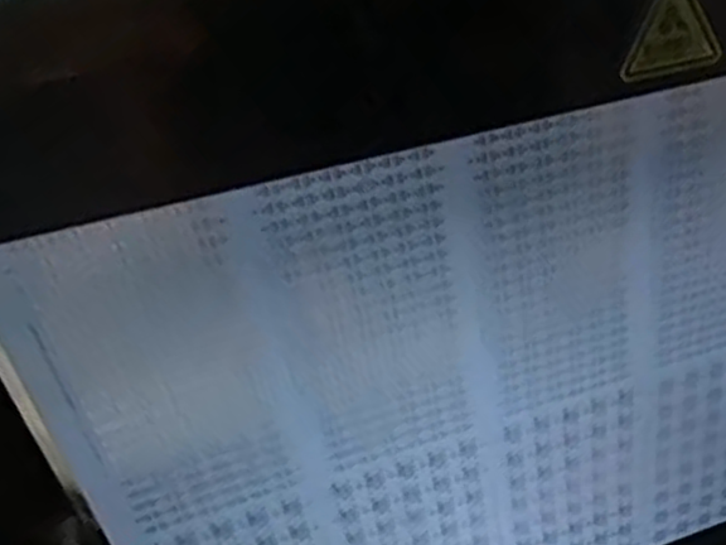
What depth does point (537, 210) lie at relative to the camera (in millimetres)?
445

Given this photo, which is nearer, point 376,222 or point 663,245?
point 376,222

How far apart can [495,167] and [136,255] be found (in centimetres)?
16.2

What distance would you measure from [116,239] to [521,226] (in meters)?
0.182

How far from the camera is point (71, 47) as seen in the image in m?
0.699

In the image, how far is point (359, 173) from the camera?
1.357 feet

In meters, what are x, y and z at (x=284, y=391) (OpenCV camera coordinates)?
(-0.038, 0.060, 0.460)

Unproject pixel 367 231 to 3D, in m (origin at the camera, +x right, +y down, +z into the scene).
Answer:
(0.003, -0.018, 0.428)

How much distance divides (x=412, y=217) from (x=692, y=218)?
0.515 ft

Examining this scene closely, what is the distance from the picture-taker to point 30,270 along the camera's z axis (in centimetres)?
39.9

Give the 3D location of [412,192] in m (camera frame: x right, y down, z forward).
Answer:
(0.024, -0.036, 0.424)

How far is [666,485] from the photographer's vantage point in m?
0.574

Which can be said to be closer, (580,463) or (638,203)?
(638,203)

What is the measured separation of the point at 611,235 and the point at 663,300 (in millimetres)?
62

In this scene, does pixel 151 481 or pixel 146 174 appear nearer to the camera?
pixel 151 481

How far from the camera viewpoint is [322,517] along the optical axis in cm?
50.8

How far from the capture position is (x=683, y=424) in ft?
1.809

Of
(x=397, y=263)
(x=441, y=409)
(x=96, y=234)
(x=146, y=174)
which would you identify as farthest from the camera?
(x=146, y=174)

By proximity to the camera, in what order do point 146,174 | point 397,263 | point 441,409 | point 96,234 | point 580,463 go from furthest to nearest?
1. point 146,174
2. point 580,463
3. point 441,409
4. point 397,263
5. point 96,234

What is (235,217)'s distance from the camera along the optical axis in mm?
410

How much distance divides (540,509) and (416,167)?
25.3cm

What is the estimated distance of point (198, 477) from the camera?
0.474 m

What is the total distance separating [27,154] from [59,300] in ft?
1.065
